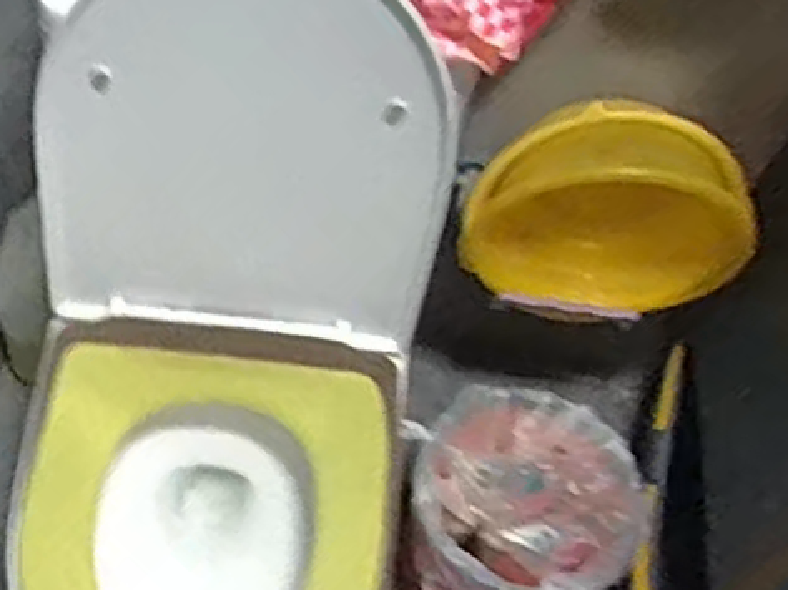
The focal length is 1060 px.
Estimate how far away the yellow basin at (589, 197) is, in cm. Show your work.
Edges: (459, 216), (757, 216)
Real size ≈ 33.9 cm
Size in the image = 757 - 459 = 298 px
Distance = focal length · real size / size in the image = 1060 · 33.9 / 298 = 120.6 cm
